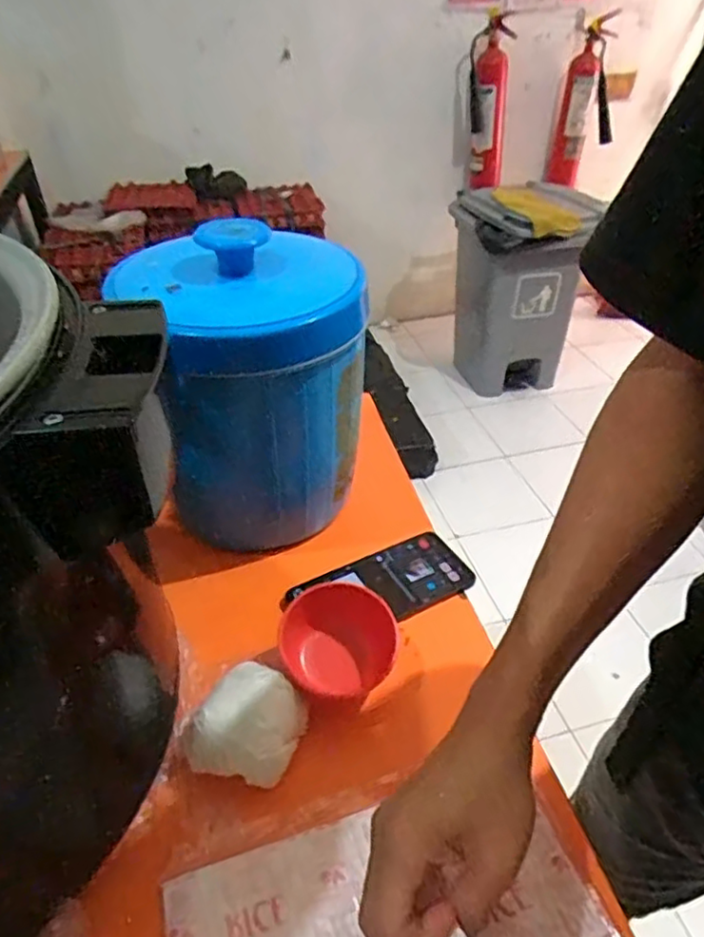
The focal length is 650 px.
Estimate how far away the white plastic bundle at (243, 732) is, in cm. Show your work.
Edges: (273, 668), (220, 777)
Actual size ≈ 8.5 cm
Apparent size = √((273 − 220)² + (777 − 668)²) = 121 px
Distance = focal length × actual size ÷ apparent size = 650 × 8.5 ÷ 121 = 45.7 cm
